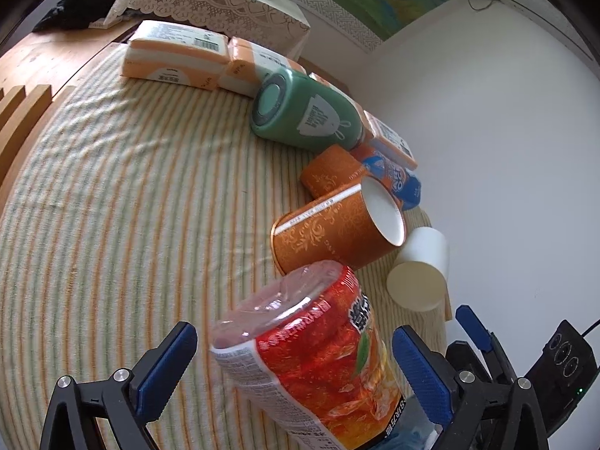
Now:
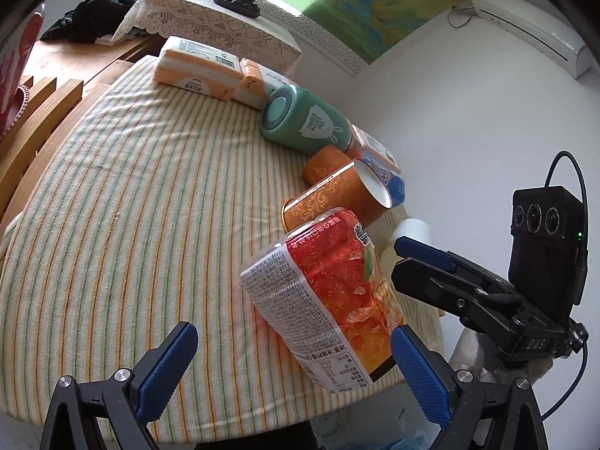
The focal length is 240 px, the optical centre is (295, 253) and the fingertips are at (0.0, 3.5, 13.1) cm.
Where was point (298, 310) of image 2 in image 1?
[272, 403]
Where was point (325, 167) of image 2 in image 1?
[327, 175]
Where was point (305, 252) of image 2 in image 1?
[278, 355]
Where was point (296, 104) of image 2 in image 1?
[291, 95]
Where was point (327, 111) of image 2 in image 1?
[332, 101]
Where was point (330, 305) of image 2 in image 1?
[309, 405]
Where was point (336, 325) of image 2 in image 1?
[316, 418]
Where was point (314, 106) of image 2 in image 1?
[315, 96]
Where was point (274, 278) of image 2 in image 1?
[242, 373]
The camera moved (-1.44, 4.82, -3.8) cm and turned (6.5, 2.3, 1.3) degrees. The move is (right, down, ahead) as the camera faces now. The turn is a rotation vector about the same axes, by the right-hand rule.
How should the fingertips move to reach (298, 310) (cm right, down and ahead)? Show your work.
Match in image 1: (272, 403)
Lens distortion: too large to triangulate
Estimated depth ≈ 12.6 cm
Right of the camera = (x − centre x) × depth / focal length = (298 − 295) × 12.6 / 240 = 0.2 cm
Down from the camera = (y − centre y) × depth / focal length = (310 − 253) × 12.6 / 240 = 3.0 cm
From the fingertips = (right, down, depth) − fingertips = (0.2, 3.0, 12.6) − (0.0, 3.5, 13.1) = (0.2, -0.5, -0.5) cm
Between the fingers? yes
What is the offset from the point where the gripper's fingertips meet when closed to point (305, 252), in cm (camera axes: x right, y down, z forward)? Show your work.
Match in image 1: (278, 355)
Lens distortion: small
With the camera's turn undone = (278, 355) rotated by (-6.5, -2.3, -1.3) degrees = (270, 390)
Shift in y = 390 − 252 = 138 px
Pixels from centre = 390 − 253 = 137 px
Depth = (focal length × move down − pixels from centre × move ahead) / shift = (240 × 4.82 − 137 × (-3.8)) / 138 = (1156.8 − (-520.6)) / 138 = 1677.4 / 138 = 12.2 cm
Right of the camera = (x − centre x) × depth / focal length = (305 − 295) × 12.2 / 240 = 0.5 cm
Down from the camera = (y − centre y) × depth / focal length = (252 − 253) × 12.2 / 240 = -0.1 cm
From the fingertips = (right, down, depth) − fingertips = (0.5, -0.1, 12.2) − (0.0, 3.5, 13.1) = (0.5, -3.6, -0.9) cm
Between the fingers? no
